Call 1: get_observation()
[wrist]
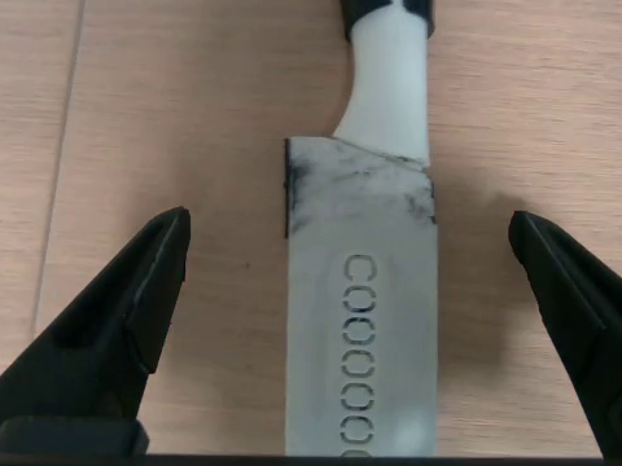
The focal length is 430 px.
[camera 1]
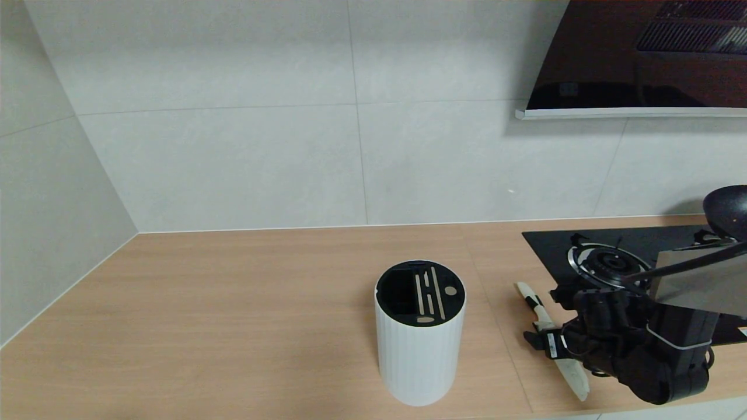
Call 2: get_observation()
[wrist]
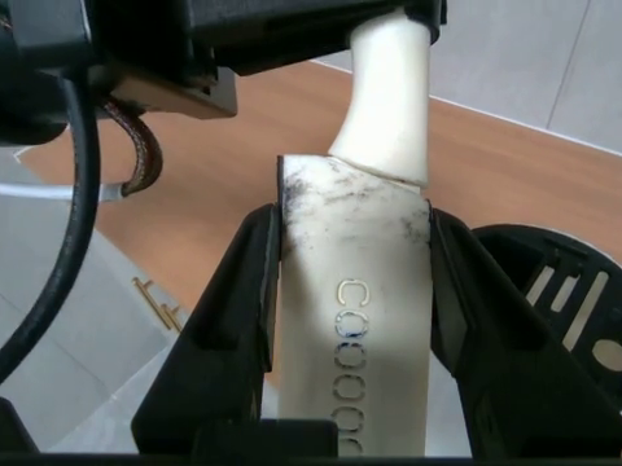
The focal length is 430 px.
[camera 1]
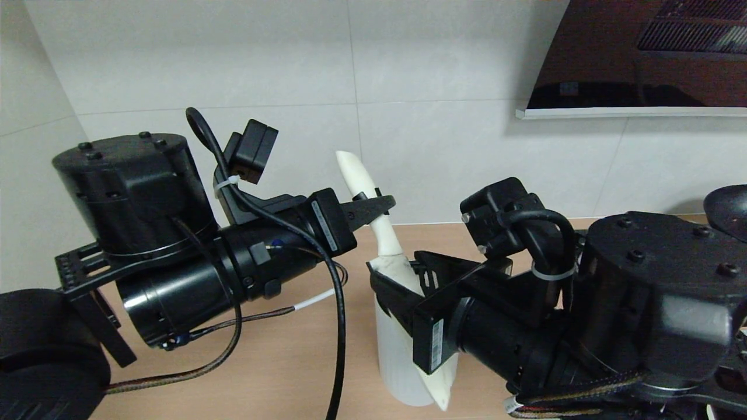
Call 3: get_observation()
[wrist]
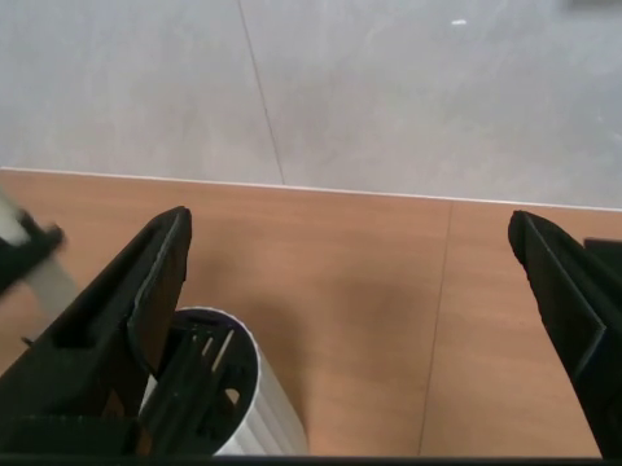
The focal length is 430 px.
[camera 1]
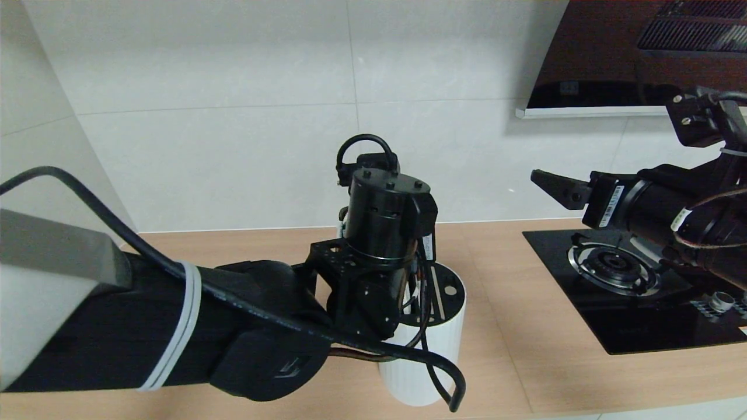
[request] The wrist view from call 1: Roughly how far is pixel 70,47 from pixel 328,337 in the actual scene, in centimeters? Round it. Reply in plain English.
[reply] Around 15 centimeters.
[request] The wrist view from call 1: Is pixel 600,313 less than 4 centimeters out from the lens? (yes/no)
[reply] No.
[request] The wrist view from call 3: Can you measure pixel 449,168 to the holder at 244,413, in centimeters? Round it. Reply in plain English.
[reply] Around 54 centimeters, point to point.
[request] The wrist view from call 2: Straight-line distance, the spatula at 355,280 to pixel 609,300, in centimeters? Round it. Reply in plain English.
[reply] 24 centimeters or so.
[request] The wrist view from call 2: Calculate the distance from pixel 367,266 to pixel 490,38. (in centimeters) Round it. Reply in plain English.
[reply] The distance is about 69 centimeters.
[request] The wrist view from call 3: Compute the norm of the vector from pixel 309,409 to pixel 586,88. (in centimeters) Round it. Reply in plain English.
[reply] Approximately 56 centimeters.
